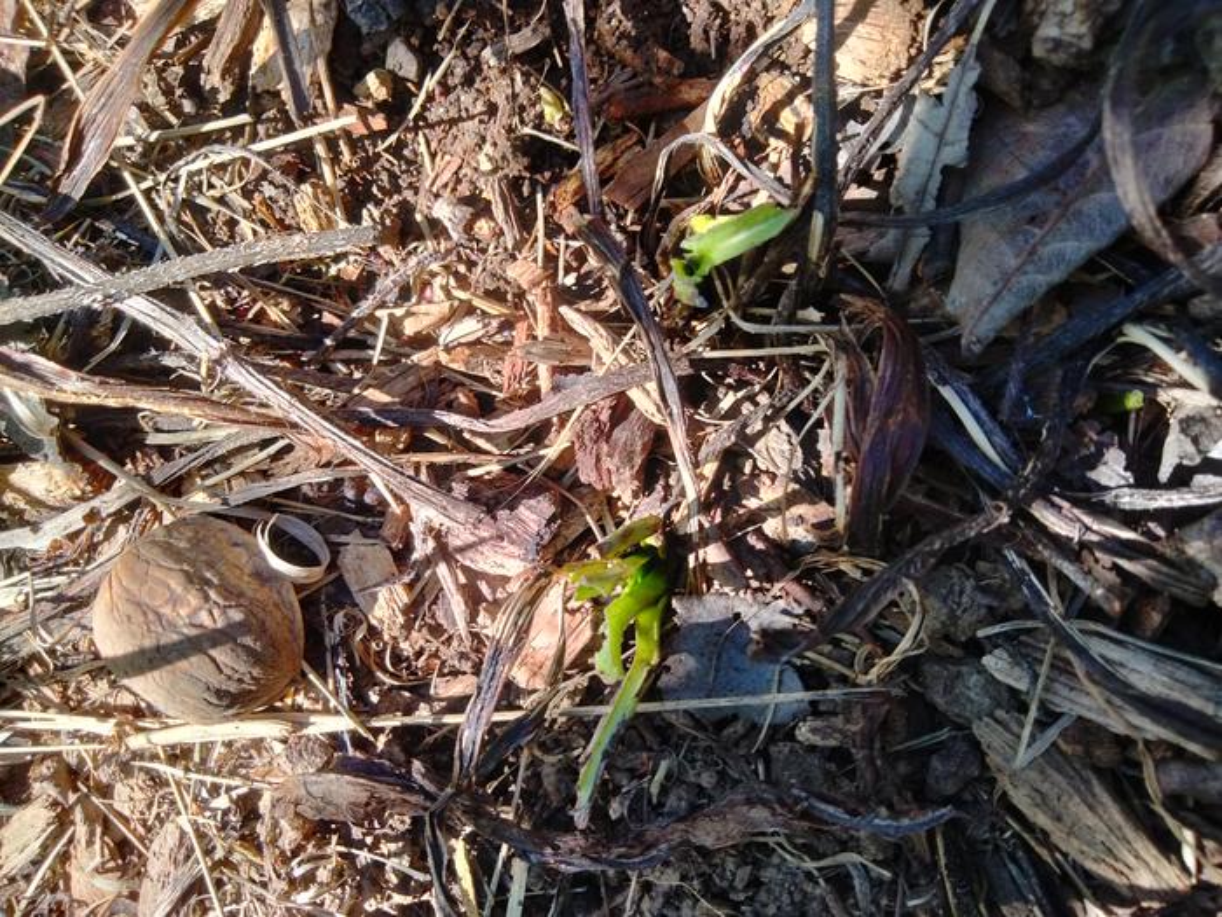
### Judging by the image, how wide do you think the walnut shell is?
about 0.036 meters

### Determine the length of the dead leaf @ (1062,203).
about 0.050 meters

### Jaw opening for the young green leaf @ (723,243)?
about 0.008 meters

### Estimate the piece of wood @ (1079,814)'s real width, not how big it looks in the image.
about 0.013 meters

